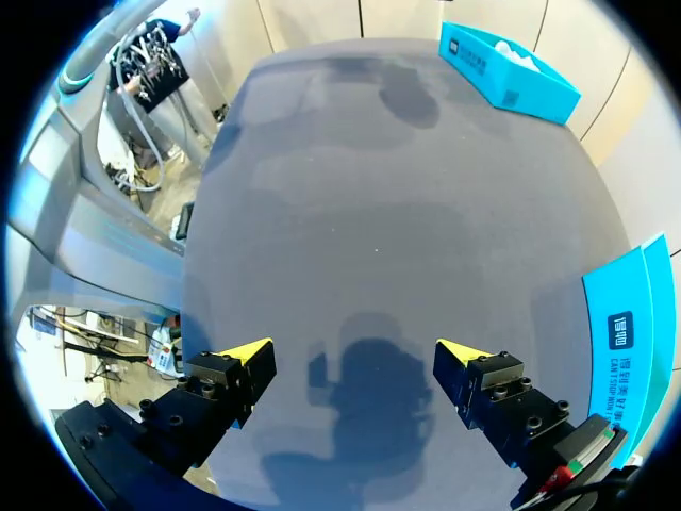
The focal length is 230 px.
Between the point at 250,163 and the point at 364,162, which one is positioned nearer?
the point at 364,162

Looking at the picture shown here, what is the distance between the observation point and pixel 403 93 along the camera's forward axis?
1.220ft

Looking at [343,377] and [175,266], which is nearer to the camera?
[343,377]

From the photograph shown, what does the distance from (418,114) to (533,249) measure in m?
0.310

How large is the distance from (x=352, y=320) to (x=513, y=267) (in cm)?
22.1

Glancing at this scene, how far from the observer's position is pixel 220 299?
26.5cm

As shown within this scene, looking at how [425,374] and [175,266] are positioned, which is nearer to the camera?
[425,374]

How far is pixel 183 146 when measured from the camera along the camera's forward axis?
1.075 m

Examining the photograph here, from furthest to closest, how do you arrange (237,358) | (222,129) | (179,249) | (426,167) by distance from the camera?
(179,249)
(222,129)
(426,167)
(237,358)

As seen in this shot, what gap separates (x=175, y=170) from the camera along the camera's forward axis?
4.936ft

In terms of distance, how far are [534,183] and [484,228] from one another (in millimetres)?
169

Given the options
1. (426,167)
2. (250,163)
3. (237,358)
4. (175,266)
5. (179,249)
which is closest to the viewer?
(237,358)

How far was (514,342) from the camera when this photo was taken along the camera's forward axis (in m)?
0.217

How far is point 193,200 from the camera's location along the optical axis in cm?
132.0

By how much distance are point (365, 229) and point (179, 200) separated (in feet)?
6.086

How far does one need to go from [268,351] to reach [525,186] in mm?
414

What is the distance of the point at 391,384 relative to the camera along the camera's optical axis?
0.219 meters

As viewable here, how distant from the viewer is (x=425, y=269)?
256 millimetres

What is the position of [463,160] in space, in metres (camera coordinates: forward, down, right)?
(0.303, -0.163, 0.173)

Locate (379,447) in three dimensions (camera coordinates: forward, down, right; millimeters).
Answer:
(194, 217, 28)

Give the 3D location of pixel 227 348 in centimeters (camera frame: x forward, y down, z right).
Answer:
(24.3, 11.4, -16.8)

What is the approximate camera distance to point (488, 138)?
0.318 metres

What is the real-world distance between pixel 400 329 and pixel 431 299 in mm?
49
